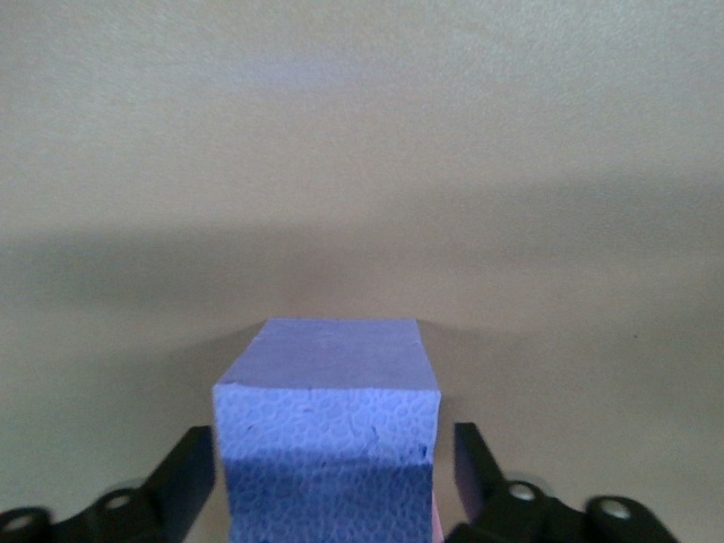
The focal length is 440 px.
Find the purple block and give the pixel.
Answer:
(327, 396)
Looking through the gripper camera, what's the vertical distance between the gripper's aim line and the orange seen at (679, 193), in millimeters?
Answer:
I'd need a view that shows the orange, and this one doesn't.
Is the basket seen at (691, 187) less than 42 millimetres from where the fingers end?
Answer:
This photo doesn't show any basket.
